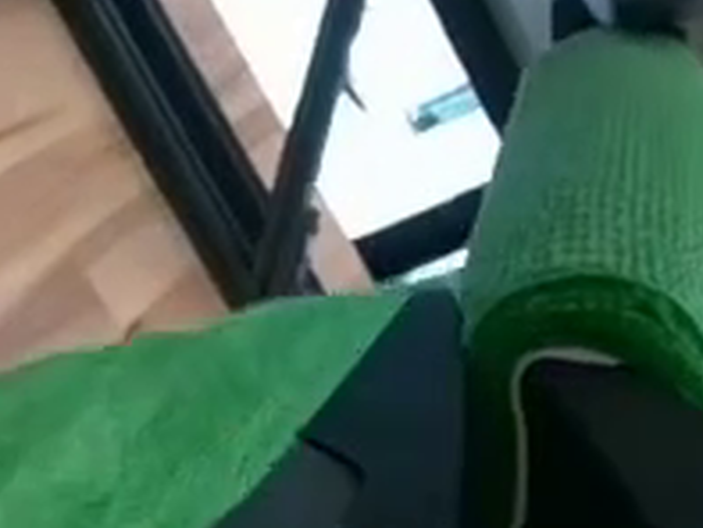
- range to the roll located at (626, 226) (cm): 10.1
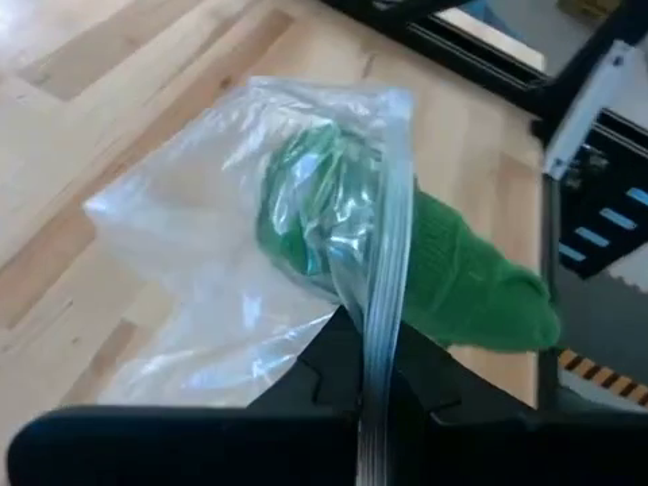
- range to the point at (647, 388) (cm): 136.8
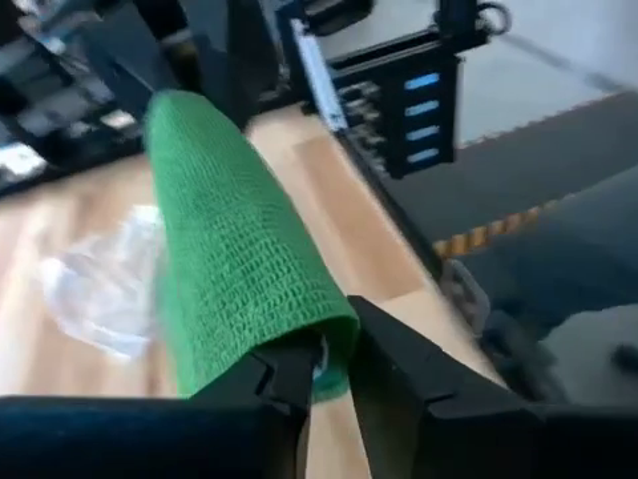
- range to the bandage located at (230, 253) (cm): 9.7
